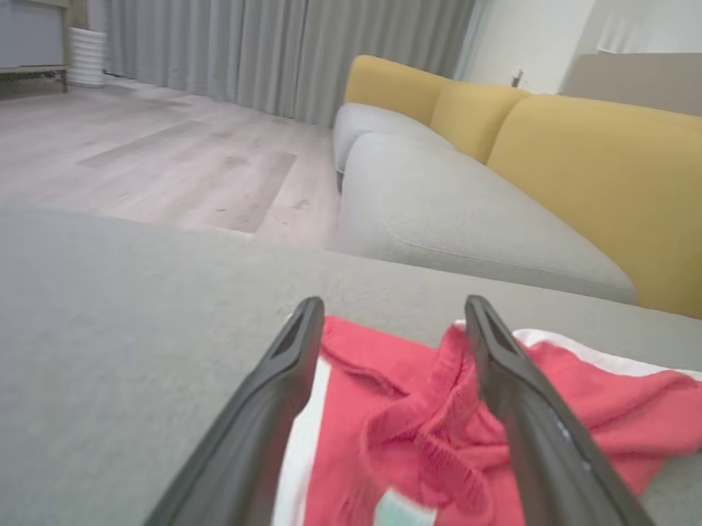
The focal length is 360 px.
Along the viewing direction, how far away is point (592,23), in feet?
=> Approximately 4.9 feet.
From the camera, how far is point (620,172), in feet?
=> 2.6 feet, roughly.
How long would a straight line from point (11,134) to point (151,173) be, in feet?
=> Roughly 2.1 feet.
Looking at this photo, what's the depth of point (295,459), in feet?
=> Estimated at 0.6 feet.
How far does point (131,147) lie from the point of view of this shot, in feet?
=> 5.7 feet from the camera.
